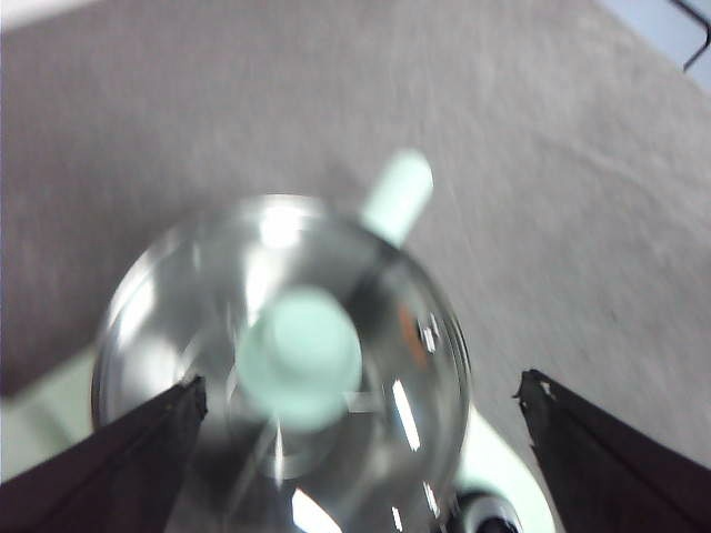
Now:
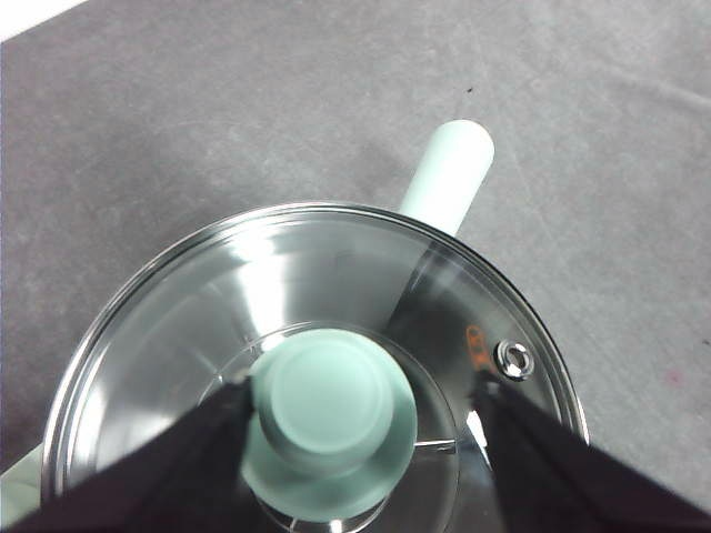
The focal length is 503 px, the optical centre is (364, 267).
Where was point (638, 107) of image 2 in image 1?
[554, 160]
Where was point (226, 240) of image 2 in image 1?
[234, 230]
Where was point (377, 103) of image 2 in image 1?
[344, 129]
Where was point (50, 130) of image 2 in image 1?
[52, 115]
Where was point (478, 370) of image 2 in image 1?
[405, 346]
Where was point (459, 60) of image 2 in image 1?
[416, 102]
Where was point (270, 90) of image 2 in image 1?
[253, 105]
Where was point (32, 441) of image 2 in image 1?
[23, 384]
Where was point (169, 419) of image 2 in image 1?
[182, 355]
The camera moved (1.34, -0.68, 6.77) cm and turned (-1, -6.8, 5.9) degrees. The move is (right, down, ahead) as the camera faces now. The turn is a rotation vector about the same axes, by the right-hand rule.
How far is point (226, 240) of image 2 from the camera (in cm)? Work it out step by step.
In image 1: (234, 230)
Lens distortion: small
Corrected for the turn = (234, 230) rotated by (1, 6.8, -5.9) degrees = (292, 232)
Parallax in x = 292 - 226 = 66 px
Pixels from centre = 292 - 364 = -72 px
Depth = (focal length · move right - pixels from centre · move ahead) / parallax = (503 · 1.34 - (-72) · 6.77) / 66 = (674.02 - (-487.44)) / 66 = 1161.46 / 66 = 17.6 cm
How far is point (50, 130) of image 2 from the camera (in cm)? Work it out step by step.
In image 1: (52, 115)
Lens distortion: small
Corrected for the turn = (52, 115) rotated by (1, 6.8, -5.9) degrees = (115, 144)
Parallax in x = 115 - 50 = 65 px
Pixels from centre = 115 - 364 = -249 px
Depth = (focal length · move right - pixels from centre · move ahead) / parallax = (503 · 1.34 - (-249) · 6.77) / 65 = (674.02 - (-1685.73)) / 65 = 2359.75 / 65 = 36.3 cm
